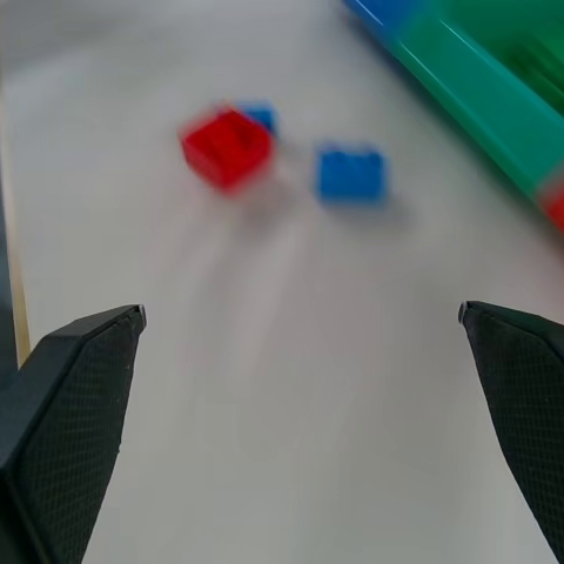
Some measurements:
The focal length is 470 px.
For a two-finger grasp, how wide is the small blue block at pixel (350, 176)? Answer in a sentence.
=> The breadth of the small blue block at pixel (350, 176) is about 3.2 cm.
